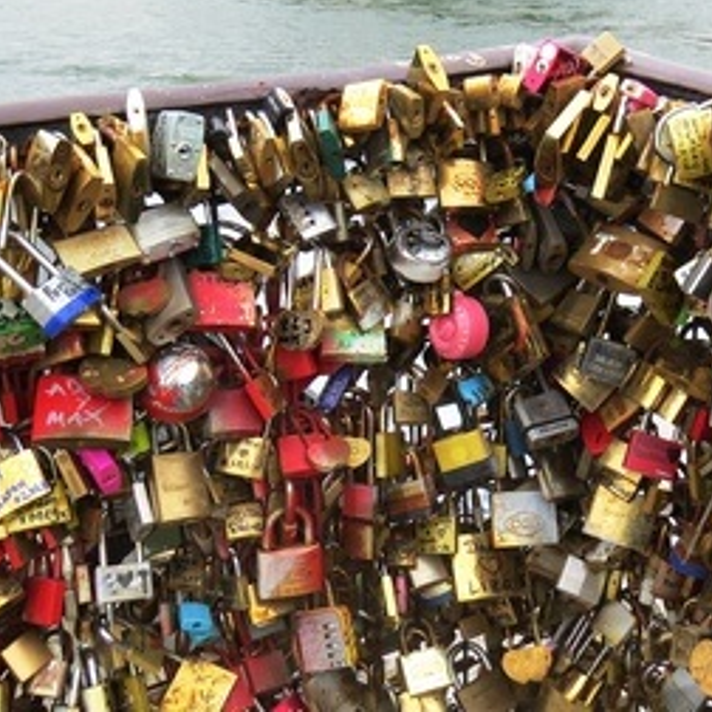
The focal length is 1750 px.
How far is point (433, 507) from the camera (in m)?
1.073
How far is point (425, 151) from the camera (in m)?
1.005
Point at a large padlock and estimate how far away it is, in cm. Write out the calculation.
Location: (289, 555)
Endpoints: (286, 597), (292, 493)
Apparent span = sqrt((292 - 286)^2 + (597 - 493)^2) = 104 px
Real span: about 6.1 cm
Distance = focal length * real span / apparent span = 1750 * 6.1 / 104 = 102.6 cm
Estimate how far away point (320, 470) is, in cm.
101.4
